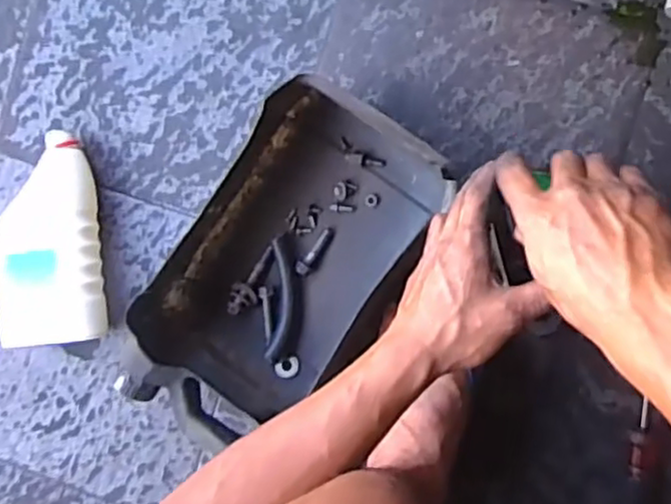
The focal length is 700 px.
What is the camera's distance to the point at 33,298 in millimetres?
675

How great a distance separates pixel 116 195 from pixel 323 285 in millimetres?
223

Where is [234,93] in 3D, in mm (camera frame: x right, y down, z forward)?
(-96, -153, 678)

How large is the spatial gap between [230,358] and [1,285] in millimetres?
220

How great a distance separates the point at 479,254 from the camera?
470mm

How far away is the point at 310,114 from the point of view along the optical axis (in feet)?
2.131

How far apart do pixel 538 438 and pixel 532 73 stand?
33.8 cm

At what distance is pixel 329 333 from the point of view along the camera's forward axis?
0.675m

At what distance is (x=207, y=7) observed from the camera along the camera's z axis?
676 millimetres

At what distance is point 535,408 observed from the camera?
655 millimetres

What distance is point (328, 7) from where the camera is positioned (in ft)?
2.150

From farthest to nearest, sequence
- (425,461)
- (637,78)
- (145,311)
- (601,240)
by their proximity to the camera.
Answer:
(145,311), (637,78), (425,461), (601,240)

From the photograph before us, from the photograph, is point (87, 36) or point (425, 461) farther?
point (87, 36)

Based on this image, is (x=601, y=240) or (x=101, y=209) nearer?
(x=601, y=240)

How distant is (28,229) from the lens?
680 mm

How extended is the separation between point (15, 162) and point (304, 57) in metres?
0.309

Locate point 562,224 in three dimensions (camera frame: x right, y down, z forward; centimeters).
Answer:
(13.2, -1.6, 39.7)

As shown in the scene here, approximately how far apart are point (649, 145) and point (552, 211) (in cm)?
27.0

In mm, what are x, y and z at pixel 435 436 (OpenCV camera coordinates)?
(81, 146, 570)

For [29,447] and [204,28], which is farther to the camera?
[29,447]

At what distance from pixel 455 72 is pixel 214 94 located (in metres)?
0.232

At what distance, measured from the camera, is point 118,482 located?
732 millimetres

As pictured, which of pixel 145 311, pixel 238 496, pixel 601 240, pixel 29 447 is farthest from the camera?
pixel 29 447
